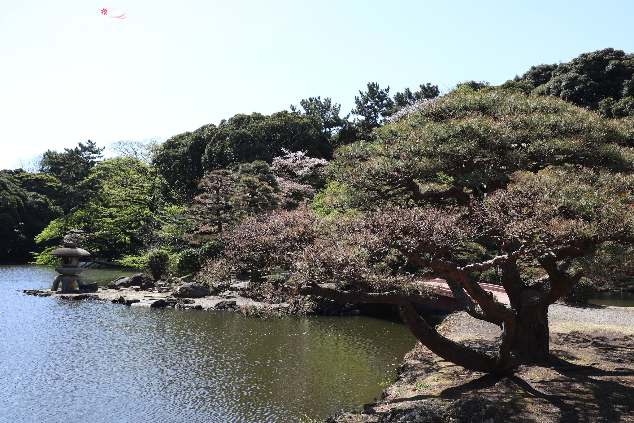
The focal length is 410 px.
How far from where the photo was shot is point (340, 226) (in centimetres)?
600

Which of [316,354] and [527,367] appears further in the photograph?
[316,354]

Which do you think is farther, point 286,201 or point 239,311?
point 286,201

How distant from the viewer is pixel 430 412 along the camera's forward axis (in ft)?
11.3

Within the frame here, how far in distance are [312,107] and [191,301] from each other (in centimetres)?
2979

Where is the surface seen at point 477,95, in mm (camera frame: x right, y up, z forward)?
(2790, 2014, 7152)

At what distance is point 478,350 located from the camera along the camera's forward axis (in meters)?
6.40

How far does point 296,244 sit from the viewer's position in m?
6.22

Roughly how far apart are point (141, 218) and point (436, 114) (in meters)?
24.6

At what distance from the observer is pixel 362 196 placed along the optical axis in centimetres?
705

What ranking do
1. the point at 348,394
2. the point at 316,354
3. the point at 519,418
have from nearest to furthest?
the point at 519,418, the point at 348,394, the point at 316,354

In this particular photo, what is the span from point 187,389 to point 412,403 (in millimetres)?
4459

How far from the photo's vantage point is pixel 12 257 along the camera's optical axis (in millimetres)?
31906

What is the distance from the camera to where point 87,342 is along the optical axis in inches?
389

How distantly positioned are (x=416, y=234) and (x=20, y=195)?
37.1 m

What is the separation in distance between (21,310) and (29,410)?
9.12 m

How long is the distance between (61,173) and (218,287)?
123 ft

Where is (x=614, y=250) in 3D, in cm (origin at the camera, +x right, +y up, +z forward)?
(331, -44, 459)

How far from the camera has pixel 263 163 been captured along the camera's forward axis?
63.5ft

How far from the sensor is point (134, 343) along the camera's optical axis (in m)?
9.78

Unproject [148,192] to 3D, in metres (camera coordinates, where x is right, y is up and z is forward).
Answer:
(-11.63, 1.28, 28.39)

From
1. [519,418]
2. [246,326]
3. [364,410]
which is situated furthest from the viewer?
[246,326]

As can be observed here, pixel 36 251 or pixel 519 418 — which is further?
pixel 36 251
